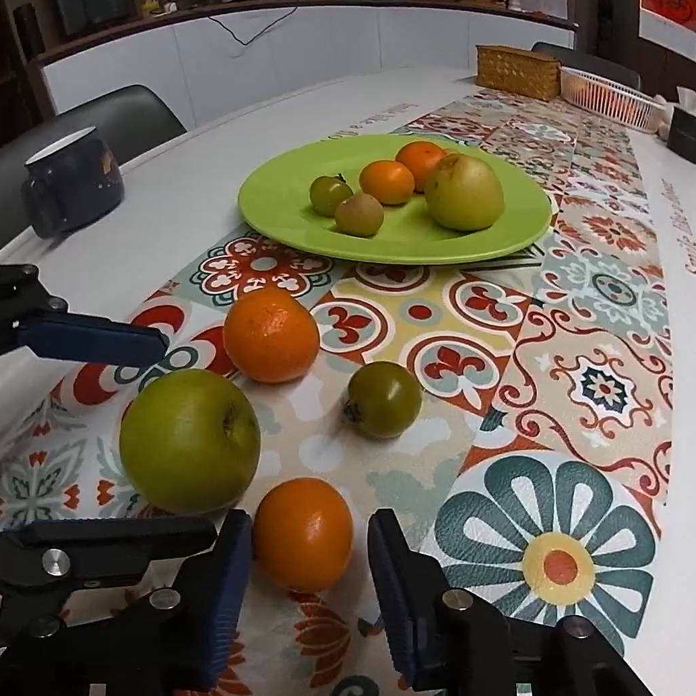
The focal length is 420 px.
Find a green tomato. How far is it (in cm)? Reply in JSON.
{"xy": [384, 397], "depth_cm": 14.1}
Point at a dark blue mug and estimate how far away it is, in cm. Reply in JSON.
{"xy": [73, 186], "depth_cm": 28.8}
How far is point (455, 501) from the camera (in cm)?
13.8
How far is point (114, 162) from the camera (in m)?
0.32
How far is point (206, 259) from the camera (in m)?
0.25
